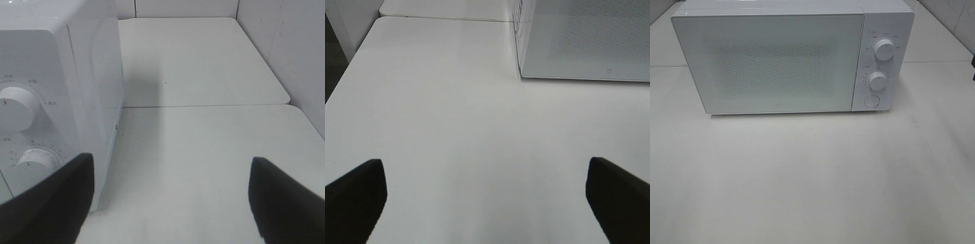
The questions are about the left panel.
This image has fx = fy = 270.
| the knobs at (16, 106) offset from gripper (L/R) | 13.1 centimeters to the left |
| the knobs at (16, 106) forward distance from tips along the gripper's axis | 11.7 centimeters |
